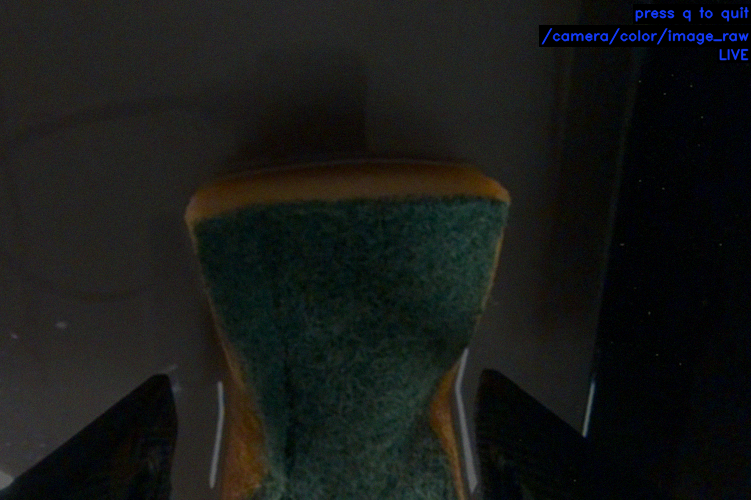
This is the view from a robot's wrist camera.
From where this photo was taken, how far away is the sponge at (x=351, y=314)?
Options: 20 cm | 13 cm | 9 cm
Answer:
9 cm
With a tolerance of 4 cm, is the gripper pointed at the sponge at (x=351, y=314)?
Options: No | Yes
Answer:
Yes
